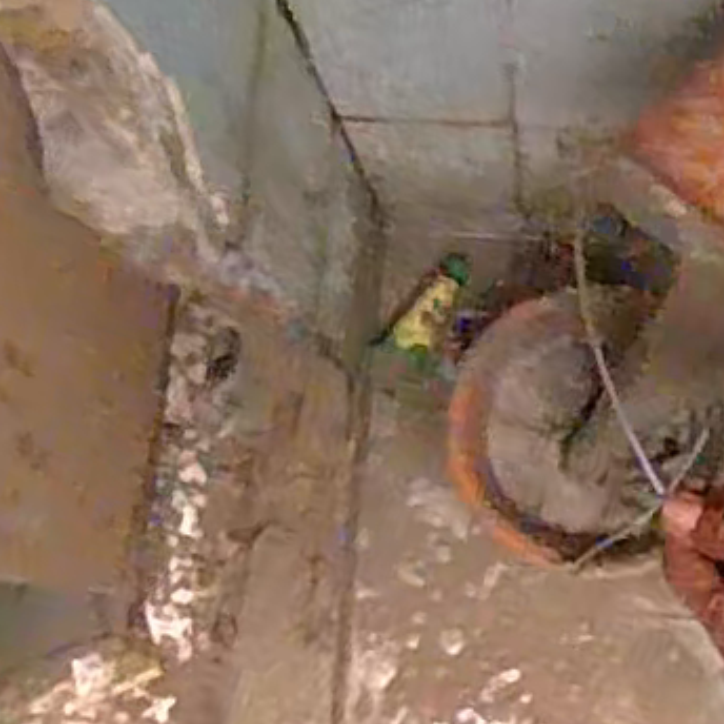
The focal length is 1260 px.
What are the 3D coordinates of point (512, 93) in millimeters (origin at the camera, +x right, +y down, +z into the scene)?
(106, -188, 874)

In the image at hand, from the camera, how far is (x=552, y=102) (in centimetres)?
88.8

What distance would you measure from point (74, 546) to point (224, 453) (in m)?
0.172

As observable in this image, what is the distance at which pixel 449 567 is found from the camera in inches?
48.60

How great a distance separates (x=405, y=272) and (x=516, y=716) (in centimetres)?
44.5

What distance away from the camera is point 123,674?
1.266m

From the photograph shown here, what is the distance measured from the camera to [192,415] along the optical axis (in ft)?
4.216

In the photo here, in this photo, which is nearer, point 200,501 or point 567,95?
point 567,95

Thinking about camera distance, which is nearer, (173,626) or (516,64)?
(516,64)

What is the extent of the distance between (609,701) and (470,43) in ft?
2.242

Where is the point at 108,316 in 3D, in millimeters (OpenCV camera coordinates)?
(-250, -45, 1258)

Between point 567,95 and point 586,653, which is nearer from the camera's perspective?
point 567,95

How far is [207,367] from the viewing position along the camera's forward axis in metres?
1.308

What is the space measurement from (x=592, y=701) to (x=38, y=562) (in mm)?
556

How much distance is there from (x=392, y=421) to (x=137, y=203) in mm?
633

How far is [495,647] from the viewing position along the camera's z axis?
3.994 feet

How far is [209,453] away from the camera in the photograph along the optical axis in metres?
1.289

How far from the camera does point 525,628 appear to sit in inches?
48.10

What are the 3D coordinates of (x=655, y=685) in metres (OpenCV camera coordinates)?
(0.280, 0.308, 1.202)

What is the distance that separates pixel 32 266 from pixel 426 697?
22.04 inches

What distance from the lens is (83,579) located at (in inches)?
50.18
